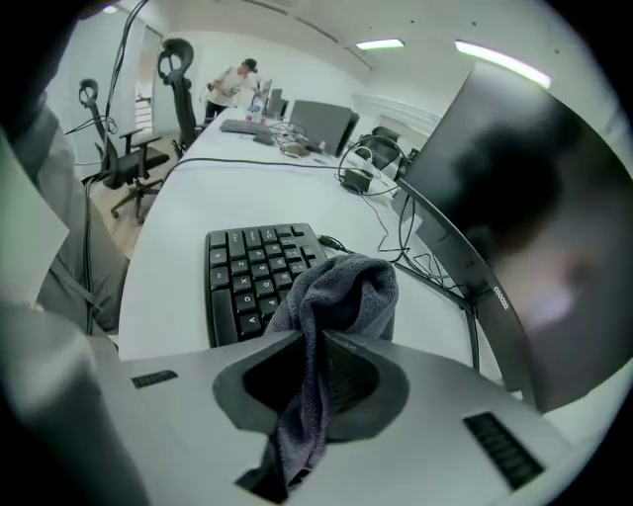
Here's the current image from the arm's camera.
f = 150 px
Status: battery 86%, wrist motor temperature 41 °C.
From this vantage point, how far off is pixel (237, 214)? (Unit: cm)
21.1 cm
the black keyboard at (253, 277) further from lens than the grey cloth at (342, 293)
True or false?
true
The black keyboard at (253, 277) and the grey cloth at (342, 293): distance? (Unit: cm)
8.7 cm
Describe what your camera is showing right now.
I see a white office desk with a black keyboard, a dark monitor, loose cables and a greyish cloth at my gripper, with office chairs and a person in the background.
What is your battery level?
86%
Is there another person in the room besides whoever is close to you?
Yes, someone is standing in the background near the far end of the desk.
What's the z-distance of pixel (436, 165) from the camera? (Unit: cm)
22.1 cm
